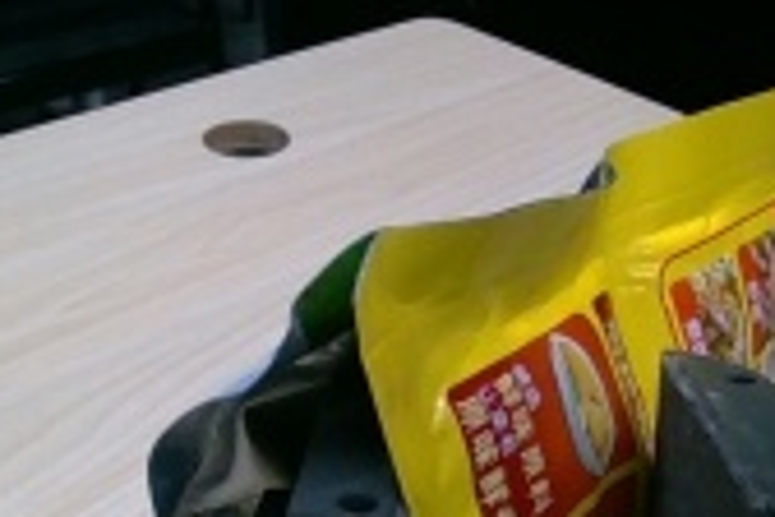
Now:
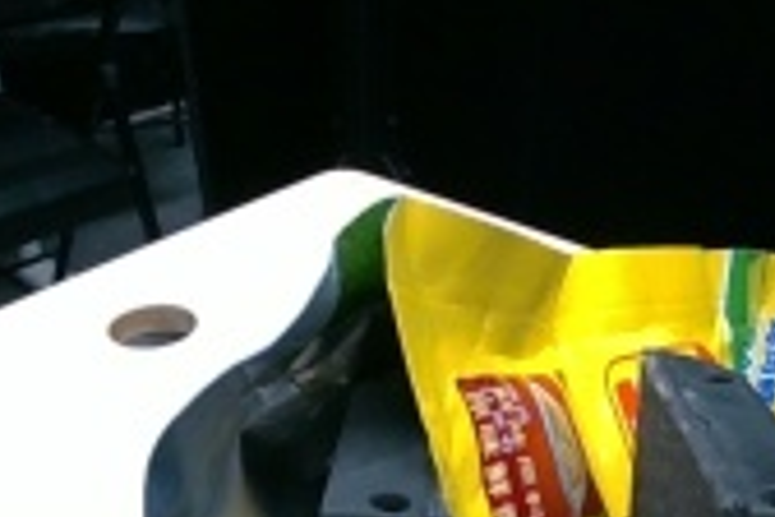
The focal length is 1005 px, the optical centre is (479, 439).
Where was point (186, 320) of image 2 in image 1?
[277, 137]
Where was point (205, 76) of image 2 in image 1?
out of view
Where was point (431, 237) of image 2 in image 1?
moved
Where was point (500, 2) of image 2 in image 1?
out of view
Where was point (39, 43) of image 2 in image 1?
out of view
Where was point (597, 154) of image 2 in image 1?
[678, 52]
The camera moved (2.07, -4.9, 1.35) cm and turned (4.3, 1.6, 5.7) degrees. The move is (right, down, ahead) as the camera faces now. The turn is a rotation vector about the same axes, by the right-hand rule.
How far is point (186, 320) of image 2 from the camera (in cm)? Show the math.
In image 1: (277, 137)
Lens distortion: small
Corrected for the turn = (277, 137) rotated by (-4.3, -1.6, -5.7) degrees = (227, 238)
Parallax in y = 238 - 320 = -82 px
Pixels from centre = 238 - 439 = -201 px
Depth = (focal length * move down - pixels from centre * move ahead) / parallax = (1005 * (-4.9) - (-201) * 1.35) / (-82) = (-4924.5 - (-271.35)) / (-82) = -4653.15 / (-82) = 56.7 cm
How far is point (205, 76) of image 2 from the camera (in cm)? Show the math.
In image 1: out of view, so can't triangulate
Estimated depth: about 164.6 cm
